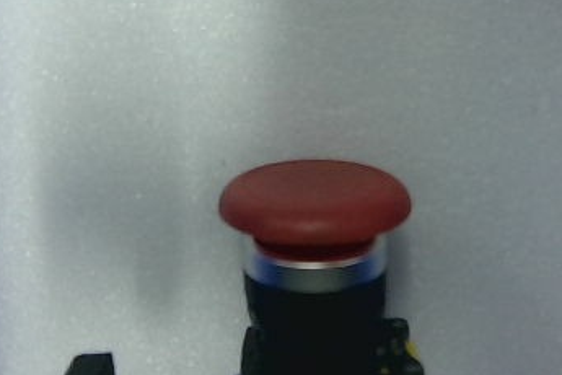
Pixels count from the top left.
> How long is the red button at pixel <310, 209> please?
4.2 cm
